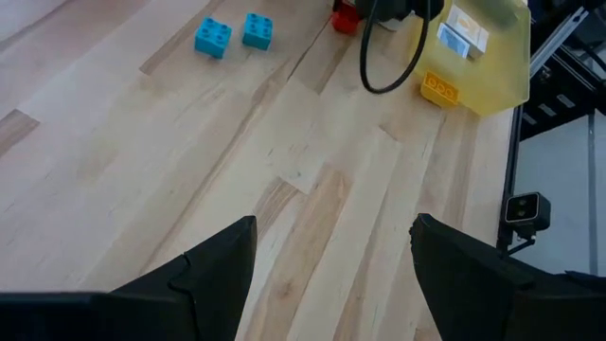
Q: Determine whether the surface at x=507, y=318 or the surface at x=28, y=112 is closer to the camera. Reply in plain English.
A: It looks like the surface at x=507, y=318 is nearer.
Q: How far away from the viewer does the surface at x=368, y=275 sit? Reply in plain English.
A: 13.3 inches or so.
Q: Which is farther from the spot the photo was taken from, the surface at x=98, y=114 or the surface at x=483, y=208? Reply in plain English.
A: It's the surface at x=483, y=208.
Q: Along the viewing direction, how far away is the surface at x=36, y=36? Reply in plain English.
A: The camera is 11.3 inches from the surface at x=36, y=36.
Q: is the camera less than 20 inches away from the surface at x=16, y=81
A: yes
